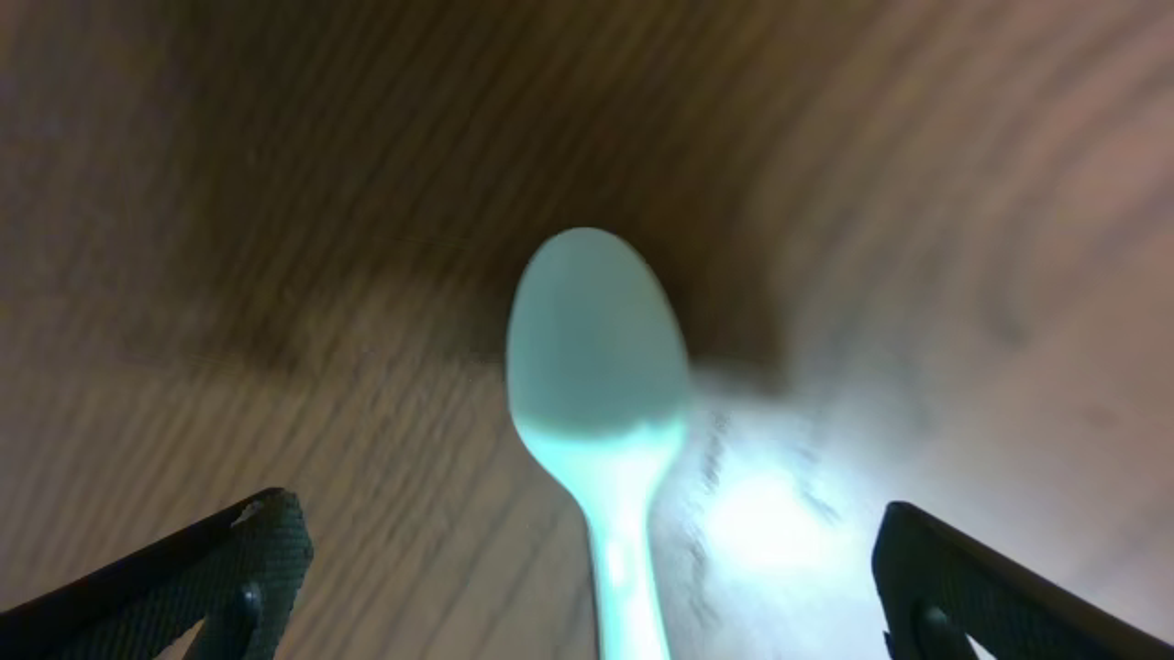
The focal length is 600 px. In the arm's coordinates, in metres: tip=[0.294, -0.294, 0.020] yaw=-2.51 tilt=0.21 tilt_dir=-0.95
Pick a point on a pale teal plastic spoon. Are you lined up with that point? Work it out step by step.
Pale teal plastic spoon: at (597, 365)
Where the gripper would land: (581, 480)
Gap right in the picture ≈ 0.003 m
Gap up in the picture ≈ 0.024 m
Picture right, in the arm's axes = (cos(yaw), sin(yaw)) = (cos(-2.51), sin(-2.51)) = (-0.807, -0.590)
Picture up, in the arm's axes = (-sin(yaw), cos(yaw)) = (0.590, -0.807)
Move = gap right × picture right + gap up × picture up = 0.003 × (-0.807, -0.590) + 0.024 × (0.590, -0.807) = (0.012, -0.021) m
Target = tip + move = (0.294, -0.294) + (0.012, -0.021) = (0.306, -0.315) m
Distance to move = √(0.012² + (-0.021)²) = 0.024 m
Lined up (within 0.02 m)? 0.024 ≥ 0.02, so no
